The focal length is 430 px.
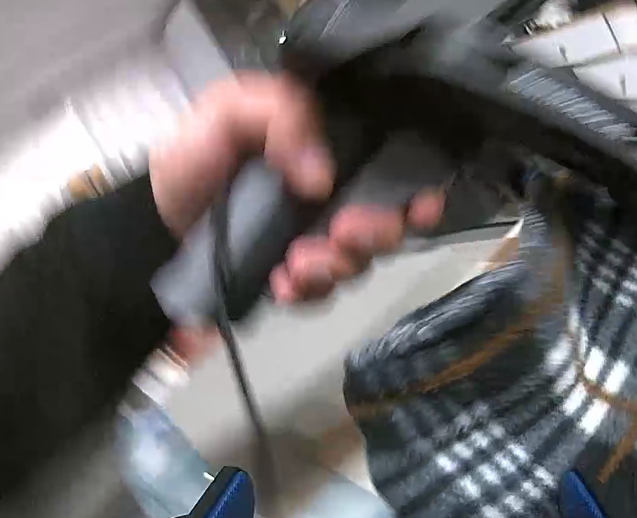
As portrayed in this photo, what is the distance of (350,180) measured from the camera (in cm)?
16.0

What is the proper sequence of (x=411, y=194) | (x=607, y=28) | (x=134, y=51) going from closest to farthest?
(x=411, y=194), (x=607, y=28), (x=134, y=51)

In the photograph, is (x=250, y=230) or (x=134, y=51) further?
(x=134, y=51)

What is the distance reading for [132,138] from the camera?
293.7 centimetres

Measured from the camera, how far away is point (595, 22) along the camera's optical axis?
39.97 inches

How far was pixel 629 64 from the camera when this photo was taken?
0.994 m

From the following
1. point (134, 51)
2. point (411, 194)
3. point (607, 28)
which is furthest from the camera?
point (134, 51)

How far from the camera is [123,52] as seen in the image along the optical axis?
2832 millimetres

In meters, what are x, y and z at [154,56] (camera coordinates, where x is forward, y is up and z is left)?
(2.948, 1.612, 1.329)

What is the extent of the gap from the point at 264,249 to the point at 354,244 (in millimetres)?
34

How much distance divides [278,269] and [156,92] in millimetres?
3354

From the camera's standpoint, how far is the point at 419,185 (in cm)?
15.5

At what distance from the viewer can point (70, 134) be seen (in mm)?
2718

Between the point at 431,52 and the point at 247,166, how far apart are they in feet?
0.286

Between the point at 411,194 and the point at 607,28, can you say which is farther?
the point at 607,28

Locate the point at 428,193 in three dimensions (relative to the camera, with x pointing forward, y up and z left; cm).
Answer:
(15.5, 2.5, -3.9)

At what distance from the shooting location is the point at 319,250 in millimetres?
161

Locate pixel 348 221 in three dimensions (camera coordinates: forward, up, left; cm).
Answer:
(15.7, 1.4, -1.1)

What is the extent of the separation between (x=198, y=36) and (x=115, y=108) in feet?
2.629

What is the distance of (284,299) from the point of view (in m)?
0.165

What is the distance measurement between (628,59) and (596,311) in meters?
1.363

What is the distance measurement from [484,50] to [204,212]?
0.408 ft
